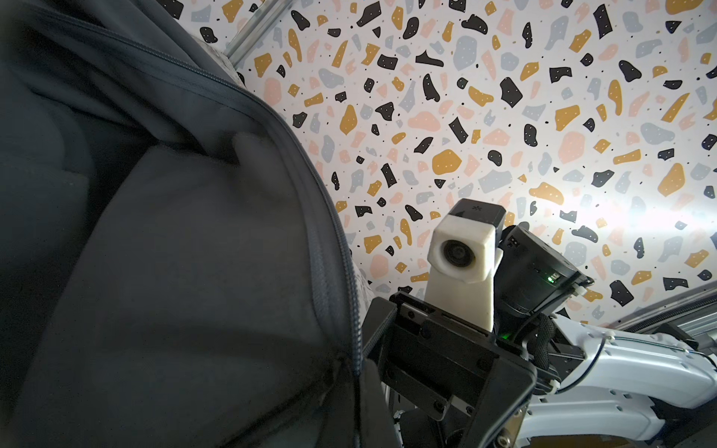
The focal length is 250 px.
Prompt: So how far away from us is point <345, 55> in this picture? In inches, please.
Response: 23.2 inches

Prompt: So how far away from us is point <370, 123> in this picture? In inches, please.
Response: 24.3 inches

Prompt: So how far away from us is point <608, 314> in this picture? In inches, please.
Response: 24.3 inches

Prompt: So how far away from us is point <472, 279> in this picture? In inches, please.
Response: 6.0 inches

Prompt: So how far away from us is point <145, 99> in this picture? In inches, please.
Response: 6.3 inches

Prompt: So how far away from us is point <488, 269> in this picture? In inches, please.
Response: 5.8 inches

